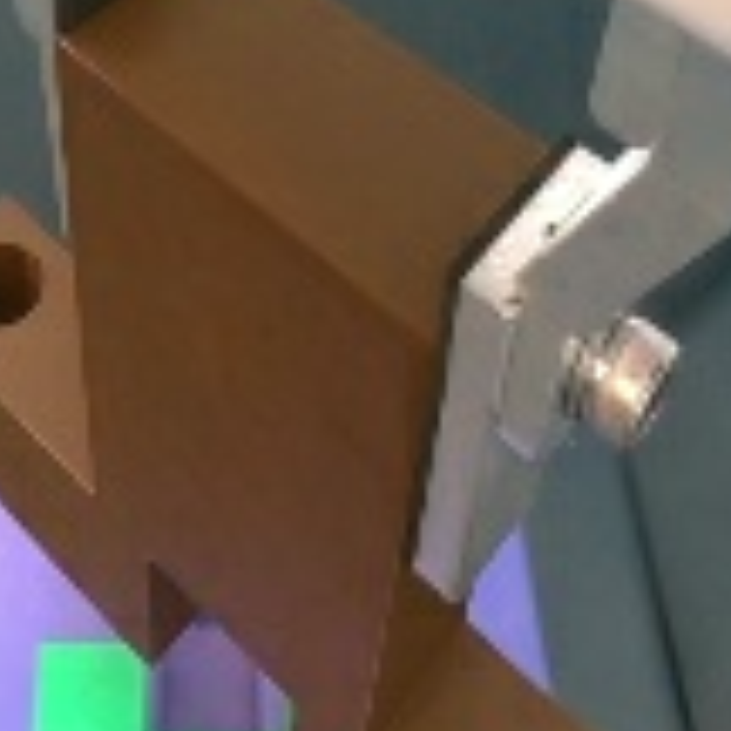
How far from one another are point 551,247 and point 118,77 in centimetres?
5.8

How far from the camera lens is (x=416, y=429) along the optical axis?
0.122 m

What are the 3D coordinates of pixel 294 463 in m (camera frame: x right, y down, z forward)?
(-0.010, 0.010, 0.141)

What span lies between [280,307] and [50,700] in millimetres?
177

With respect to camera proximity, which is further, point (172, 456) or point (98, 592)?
point (98, 592)

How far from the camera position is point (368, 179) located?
128mm

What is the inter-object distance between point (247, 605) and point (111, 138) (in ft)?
0.193

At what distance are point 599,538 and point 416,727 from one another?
0.309m

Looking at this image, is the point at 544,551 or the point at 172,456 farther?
the point at 544,551

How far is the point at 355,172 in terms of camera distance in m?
0.128

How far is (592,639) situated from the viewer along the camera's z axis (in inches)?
17.26

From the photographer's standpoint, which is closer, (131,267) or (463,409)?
(463,409)

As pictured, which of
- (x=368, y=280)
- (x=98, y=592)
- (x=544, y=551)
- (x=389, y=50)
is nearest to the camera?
(x=368, y=280)

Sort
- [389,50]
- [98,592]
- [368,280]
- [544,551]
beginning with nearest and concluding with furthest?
[368,280]
[389,50]
[98,592]
[544,551]

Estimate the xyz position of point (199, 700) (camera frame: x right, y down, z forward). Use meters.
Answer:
(-0.058, 0.088, 0.361)

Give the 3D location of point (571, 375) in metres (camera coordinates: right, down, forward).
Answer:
(0.021, 0.001, 0.114)

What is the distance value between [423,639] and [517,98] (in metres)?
0.294

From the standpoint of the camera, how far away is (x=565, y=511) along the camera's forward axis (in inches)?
18.50

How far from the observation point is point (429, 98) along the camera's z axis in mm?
138

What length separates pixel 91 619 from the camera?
0.348m

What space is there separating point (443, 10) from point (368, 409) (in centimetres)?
30.5

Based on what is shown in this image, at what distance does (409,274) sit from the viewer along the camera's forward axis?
12.0 cm

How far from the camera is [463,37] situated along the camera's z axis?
1.370ft
